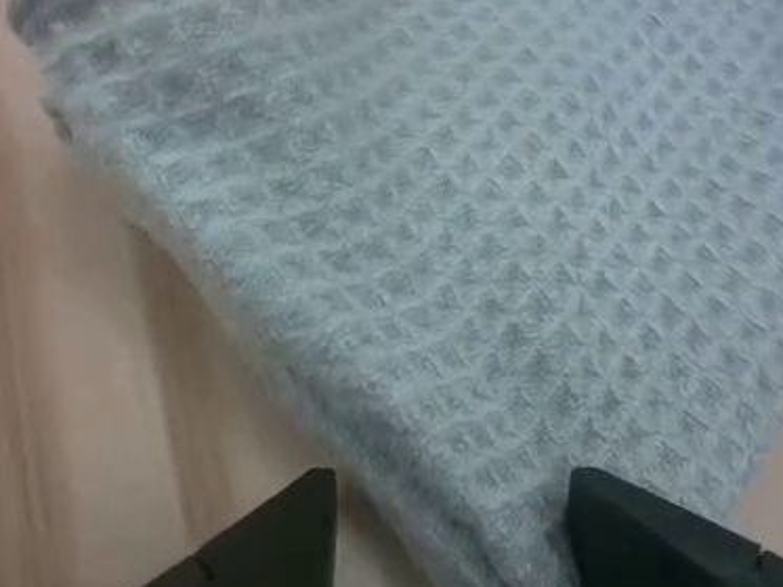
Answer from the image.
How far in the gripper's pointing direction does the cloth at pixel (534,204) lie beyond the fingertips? About 41 millimetres.
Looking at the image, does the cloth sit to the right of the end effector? Yes.
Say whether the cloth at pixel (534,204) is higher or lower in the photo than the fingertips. Higher.
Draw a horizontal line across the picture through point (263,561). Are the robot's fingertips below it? No.
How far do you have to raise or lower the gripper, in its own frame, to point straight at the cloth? Up: 40 millimetres.
